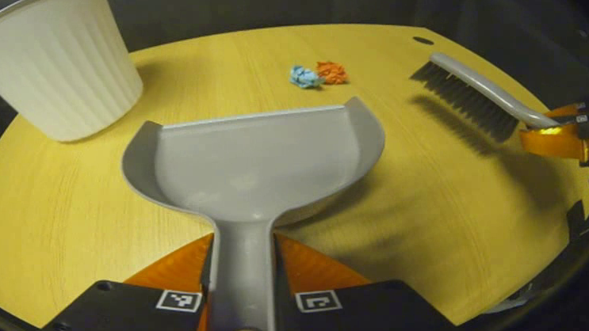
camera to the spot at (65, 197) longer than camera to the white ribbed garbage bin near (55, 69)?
Yes.
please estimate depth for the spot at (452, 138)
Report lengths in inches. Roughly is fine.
11 in.
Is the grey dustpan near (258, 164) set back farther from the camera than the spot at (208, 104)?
No.
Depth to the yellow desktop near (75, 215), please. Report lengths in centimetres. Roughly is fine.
18 cm.
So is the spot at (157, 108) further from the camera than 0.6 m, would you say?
No.
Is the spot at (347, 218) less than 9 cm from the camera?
No.
